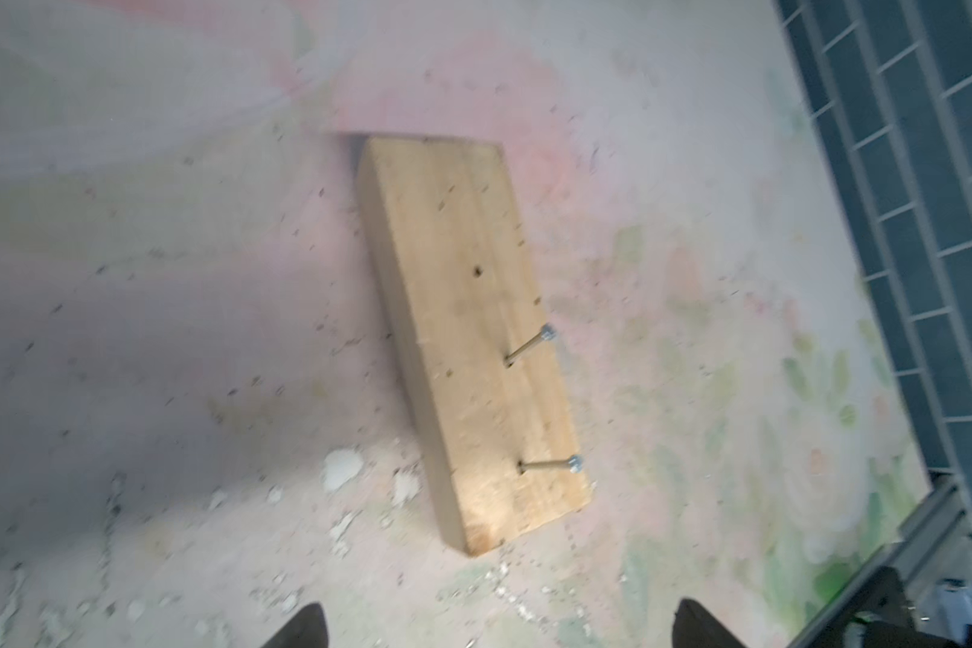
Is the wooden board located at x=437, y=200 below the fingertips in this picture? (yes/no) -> No.
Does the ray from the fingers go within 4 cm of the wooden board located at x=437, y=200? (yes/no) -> No.
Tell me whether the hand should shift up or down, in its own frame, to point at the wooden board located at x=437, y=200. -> Go up.
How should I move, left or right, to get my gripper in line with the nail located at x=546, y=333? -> That's right.
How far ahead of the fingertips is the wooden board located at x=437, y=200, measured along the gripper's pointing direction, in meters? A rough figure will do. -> 0.17 m in the pointing direction.
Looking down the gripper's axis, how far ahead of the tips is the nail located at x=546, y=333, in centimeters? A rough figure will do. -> Roughly 14 cm.
